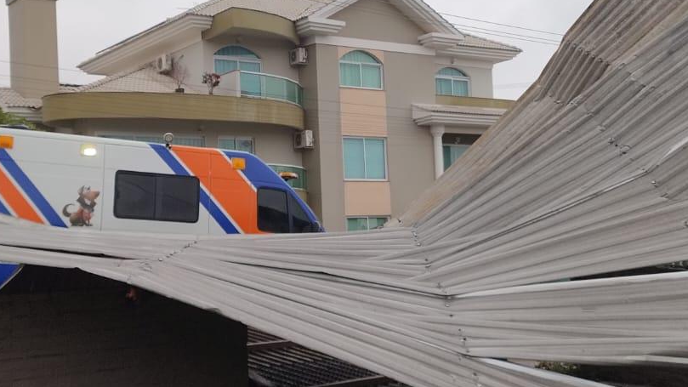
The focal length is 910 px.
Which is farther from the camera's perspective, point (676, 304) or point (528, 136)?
point (528, 136)

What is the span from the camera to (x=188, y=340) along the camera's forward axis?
733cm

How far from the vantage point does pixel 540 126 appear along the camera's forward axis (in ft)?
20.8

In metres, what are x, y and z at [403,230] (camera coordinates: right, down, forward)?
(0.44, 0.28, 6.72)

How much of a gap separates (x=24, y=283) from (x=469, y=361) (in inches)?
200

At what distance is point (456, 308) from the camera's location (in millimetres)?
5342

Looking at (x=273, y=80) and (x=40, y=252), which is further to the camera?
(x=273, y=80)

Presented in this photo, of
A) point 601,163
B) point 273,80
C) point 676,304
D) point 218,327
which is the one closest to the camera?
point 676,304

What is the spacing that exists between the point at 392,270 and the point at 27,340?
2.75 meters

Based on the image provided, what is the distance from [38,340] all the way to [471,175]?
3.41m

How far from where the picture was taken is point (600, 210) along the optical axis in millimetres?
5396

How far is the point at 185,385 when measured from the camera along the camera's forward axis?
728 cm

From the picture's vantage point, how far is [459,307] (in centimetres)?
534

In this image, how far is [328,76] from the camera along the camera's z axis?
27.5 meters

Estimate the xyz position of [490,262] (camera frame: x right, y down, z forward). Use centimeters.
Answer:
(92, 43, 568)

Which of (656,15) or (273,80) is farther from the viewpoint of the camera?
(273,80)

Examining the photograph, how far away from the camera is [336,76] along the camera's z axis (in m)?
27.7

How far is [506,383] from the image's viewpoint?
4.71 m

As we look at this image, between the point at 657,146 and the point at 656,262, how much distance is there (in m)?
0.83

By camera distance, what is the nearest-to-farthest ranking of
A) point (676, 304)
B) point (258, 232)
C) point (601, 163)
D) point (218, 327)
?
1. point (676, 304)
2. point (601, 163)
3. point (218, 327)
4. point (258, 232)

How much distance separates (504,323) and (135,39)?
24.7 m

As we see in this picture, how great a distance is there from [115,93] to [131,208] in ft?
44.0

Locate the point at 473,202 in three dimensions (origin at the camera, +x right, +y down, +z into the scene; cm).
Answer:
(89, 6, 626)
